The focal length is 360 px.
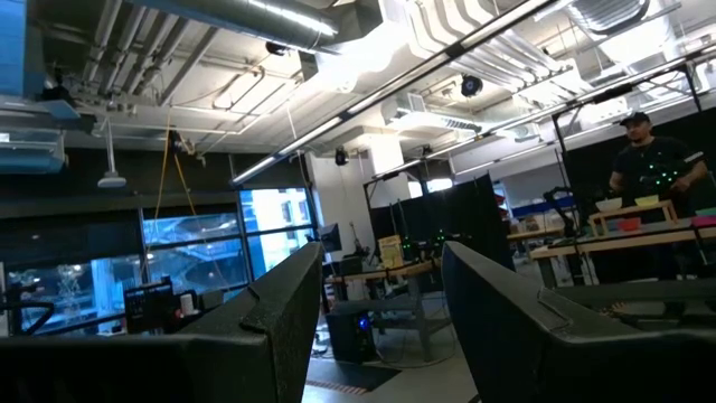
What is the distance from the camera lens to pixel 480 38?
2.61 m

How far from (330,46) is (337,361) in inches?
119.79

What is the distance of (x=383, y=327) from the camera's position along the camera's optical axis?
11.964 feet

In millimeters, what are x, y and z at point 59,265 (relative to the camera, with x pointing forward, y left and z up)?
(3600, 2968, -645)

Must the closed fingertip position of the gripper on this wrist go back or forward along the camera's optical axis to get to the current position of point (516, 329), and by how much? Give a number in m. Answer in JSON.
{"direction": "back", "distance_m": 0.040}

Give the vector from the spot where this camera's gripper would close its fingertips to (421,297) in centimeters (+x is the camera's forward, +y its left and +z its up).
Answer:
(338.1, -60.8, -89.9)

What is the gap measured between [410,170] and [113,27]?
3.81 m

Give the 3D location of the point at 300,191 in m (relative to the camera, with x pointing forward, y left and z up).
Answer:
(5.355, 0.825, 0.138)

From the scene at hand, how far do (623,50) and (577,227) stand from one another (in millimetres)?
1435

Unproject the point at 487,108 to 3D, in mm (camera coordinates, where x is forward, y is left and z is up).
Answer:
(4876, -1753, 1253)

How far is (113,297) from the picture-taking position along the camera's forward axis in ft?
12.41

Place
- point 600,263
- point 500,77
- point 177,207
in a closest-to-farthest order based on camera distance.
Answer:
point 600,263, point 500,77, point 177,207

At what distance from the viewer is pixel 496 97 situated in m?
4.66

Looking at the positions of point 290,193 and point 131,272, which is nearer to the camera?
point 131,272

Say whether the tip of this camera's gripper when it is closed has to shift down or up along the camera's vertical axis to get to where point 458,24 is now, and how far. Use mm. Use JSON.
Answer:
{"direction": "up", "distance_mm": 1337}

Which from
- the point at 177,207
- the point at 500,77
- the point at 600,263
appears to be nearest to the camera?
the point at 600,263

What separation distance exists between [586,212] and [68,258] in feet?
15.39

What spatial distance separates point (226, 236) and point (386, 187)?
2.28m

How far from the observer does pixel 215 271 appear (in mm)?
4554

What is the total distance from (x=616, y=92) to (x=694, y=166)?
819mm

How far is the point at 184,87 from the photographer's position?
3241 mm

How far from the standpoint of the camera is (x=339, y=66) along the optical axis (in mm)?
2907

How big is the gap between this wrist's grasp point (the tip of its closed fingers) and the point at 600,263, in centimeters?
293.5

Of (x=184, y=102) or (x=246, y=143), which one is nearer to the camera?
(x=184, y=102)

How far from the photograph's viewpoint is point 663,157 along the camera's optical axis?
2.35 m

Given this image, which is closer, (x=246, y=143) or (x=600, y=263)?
(x=600, y=263)

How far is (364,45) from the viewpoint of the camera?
8.798 feet
